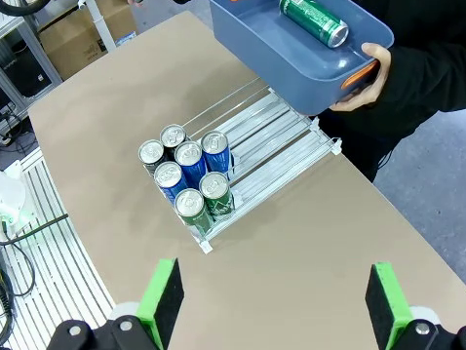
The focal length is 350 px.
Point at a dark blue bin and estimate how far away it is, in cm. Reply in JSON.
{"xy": [287, 64], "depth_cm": 49.1}
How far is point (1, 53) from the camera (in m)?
1.742
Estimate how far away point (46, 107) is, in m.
0.870
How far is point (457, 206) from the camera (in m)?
1.689
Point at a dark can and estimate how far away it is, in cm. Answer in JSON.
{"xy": [170, 179], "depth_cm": 61.2}
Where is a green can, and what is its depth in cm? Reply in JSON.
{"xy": [213, 184], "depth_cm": 60.8}
